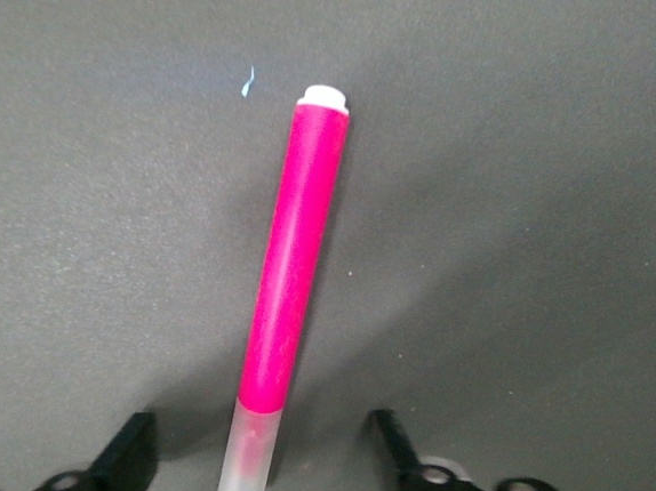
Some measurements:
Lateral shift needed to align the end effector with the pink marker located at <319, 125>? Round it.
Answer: right 2cm
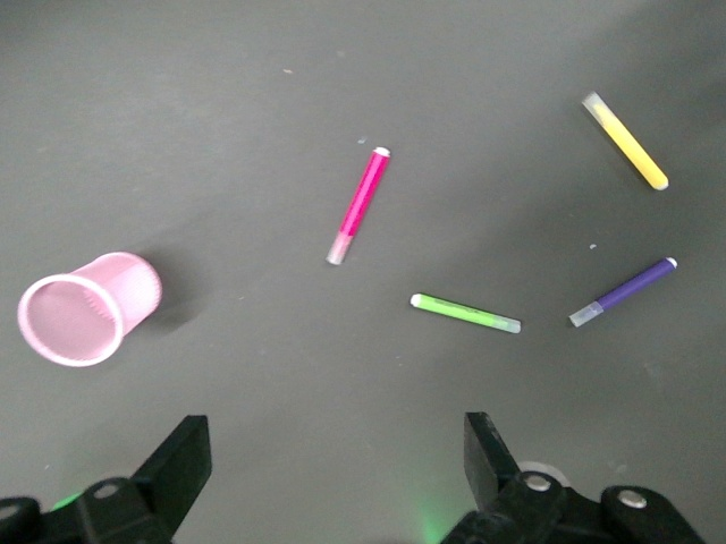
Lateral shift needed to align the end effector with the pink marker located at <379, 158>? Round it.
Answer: right 2cm
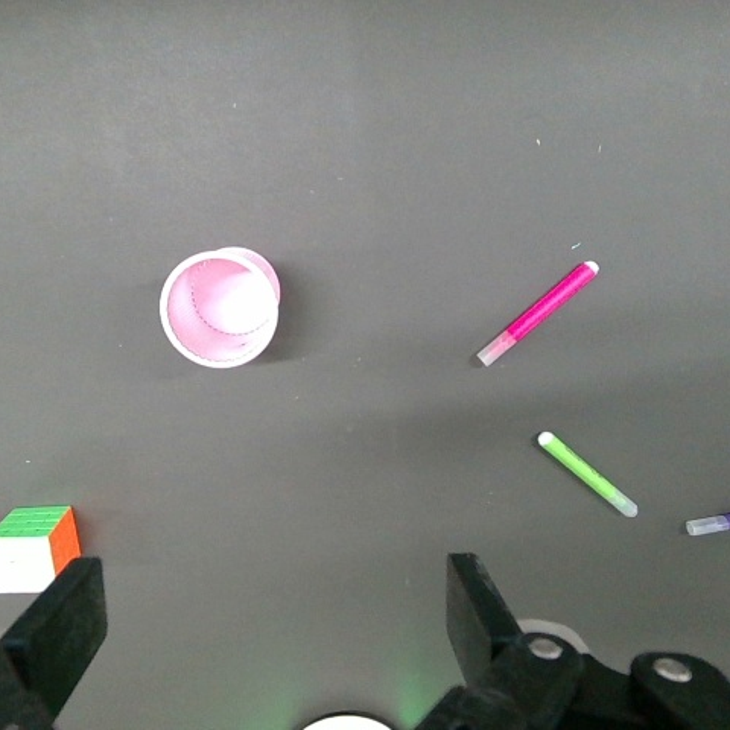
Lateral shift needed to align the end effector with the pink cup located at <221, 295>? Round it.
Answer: left 8cm
